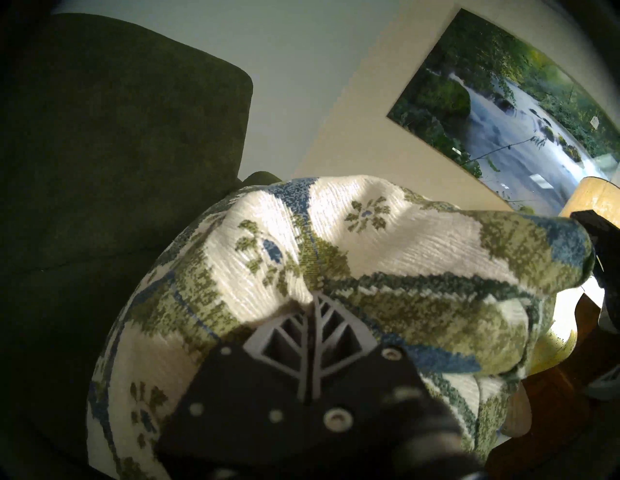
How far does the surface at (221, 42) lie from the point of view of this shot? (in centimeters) Somewhere near 69.7 centimeters.
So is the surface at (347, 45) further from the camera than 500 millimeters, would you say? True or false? true
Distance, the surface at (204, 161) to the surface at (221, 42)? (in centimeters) Roughly 54.7 centimeters in a straight line.
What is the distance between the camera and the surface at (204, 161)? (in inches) Roughly 19.8 inches from the viewpoint.
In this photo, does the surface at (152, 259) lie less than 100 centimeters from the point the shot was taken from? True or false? true
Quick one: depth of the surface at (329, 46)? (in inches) The depth is 40.8 inches.
